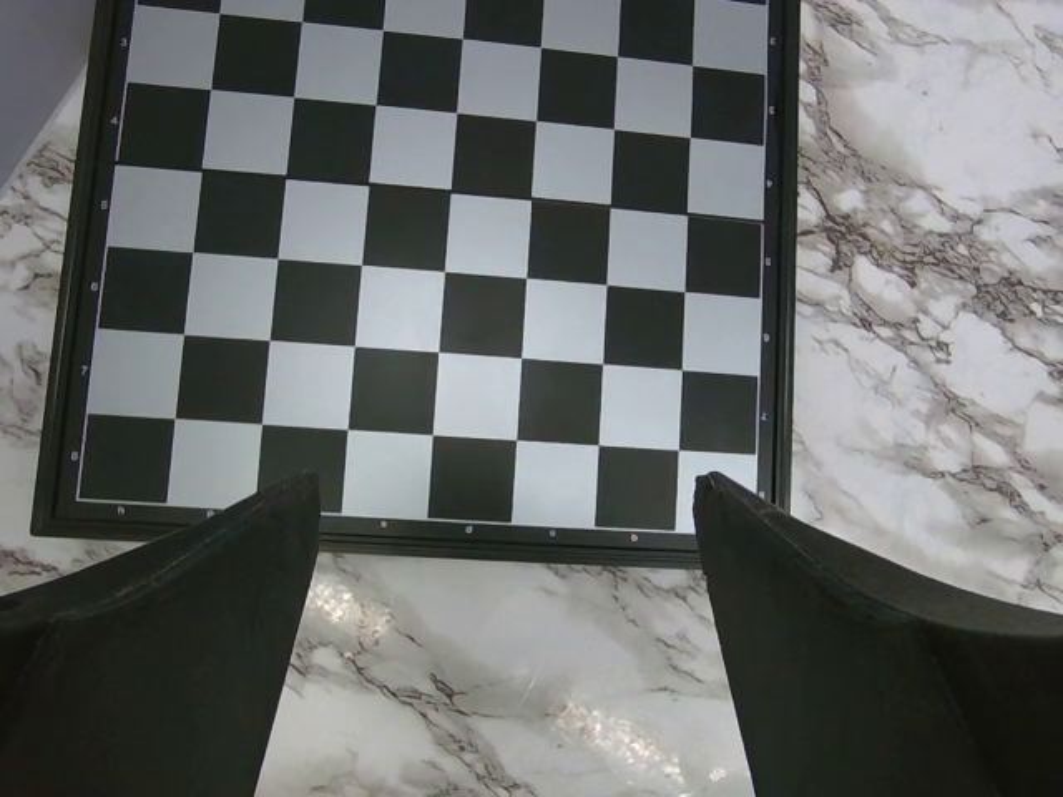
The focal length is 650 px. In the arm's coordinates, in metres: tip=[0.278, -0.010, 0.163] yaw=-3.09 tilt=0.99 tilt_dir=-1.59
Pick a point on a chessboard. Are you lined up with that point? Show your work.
Chessboard: at (449, 258)
Spot straight below the gripper: (488, 485)
Gap right in the picture ≈ -0.017 m
Gap up in the picture ≈ 0.098 m
Picture right, in the arm's axes = (cos(yaw), sin(yaw)) = (cos(-3.09), sin(-3.09)) = (-0.999, -0.052)
Picture up, in the arm's axes = (-sin(yaw), cos(yaw)) = (0.052, -0.999)
Move = gap right · picture right + gap up · picture up = -0.017 · (-0.999, -0.052) + 0.098 · (0.052, -0.999) = (0.022, -0.097) m
New position = tip + move = (0.278, -0.010) + (0.022, -0.097) = (0.300, -0.107) m
Distance to move = √(0.022² + (-0.097)²) = 0.099 m
Lined up (within 0.02 m)? 0.099 ≥ 0.02, so no
